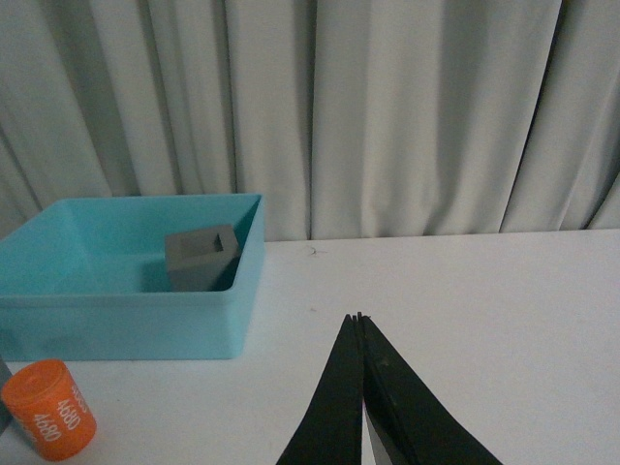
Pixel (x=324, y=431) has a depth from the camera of 6 centimeters.
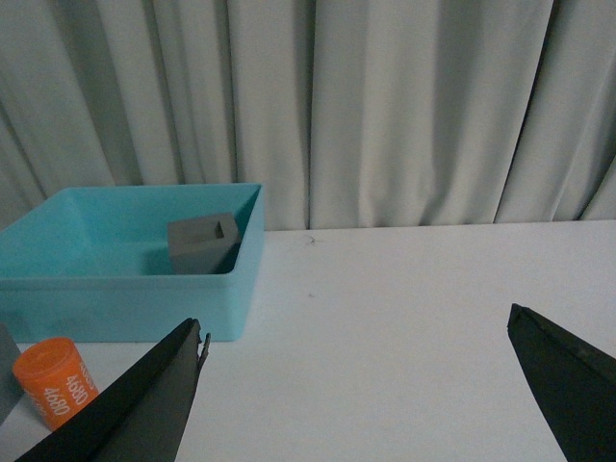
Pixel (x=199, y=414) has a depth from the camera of 37 centimeters.
